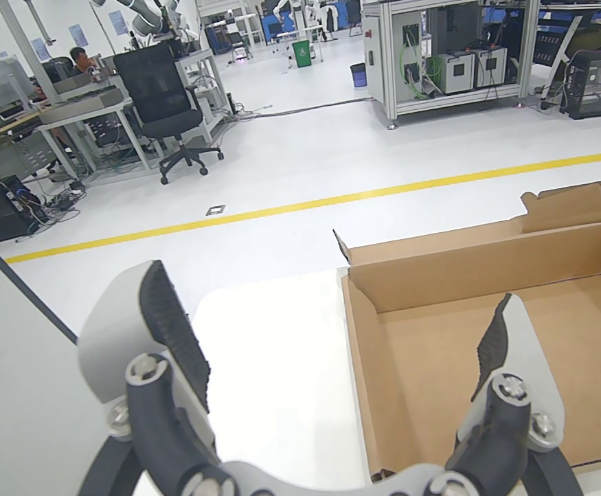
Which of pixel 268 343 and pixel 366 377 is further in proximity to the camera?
pixel 268 343

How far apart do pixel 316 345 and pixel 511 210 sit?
170.8 centimetres

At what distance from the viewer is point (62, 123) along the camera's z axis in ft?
10.559

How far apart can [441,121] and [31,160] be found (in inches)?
152.40

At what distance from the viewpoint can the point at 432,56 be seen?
9.359 feet

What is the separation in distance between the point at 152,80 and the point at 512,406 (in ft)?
11.406

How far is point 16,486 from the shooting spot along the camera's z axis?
1.211 feet

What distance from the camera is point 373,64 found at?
2.977 m

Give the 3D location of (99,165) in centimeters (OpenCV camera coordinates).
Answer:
(-223.2, -90.7, 385.8)

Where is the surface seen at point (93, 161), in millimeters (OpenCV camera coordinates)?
(-2243, -936, 3762)

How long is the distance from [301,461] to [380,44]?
10.094 feet

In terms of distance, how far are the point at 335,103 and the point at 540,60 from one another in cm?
205.0

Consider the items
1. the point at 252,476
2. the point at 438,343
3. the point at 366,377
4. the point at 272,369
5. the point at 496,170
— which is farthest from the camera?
the point at 496,170

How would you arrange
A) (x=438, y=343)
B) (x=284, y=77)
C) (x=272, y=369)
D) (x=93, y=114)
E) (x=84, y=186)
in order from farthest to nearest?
1. (x=284, y=77)
2. (x=84, y=186)
3. (x=93, y=114)
4. (x=272, y=369)
5. (x=438, y=343)

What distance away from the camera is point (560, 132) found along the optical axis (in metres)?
2.237

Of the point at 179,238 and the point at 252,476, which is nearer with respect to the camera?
the point at 252,476

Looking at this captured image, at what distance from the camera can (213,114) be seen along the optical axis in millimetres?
3977

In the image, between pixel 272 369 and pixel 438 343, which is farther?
pixel 272 369

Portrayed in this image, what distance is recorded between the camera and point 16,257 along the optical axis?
100.79 inches

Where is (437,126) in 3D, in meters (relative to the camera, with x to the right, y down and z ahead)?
(1.147, -1.021, 2.746)

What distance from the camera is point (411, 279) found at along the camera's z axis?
1.242 ft

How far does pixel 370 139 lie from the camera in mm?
2820

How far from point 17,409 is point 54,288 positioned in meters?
1.984
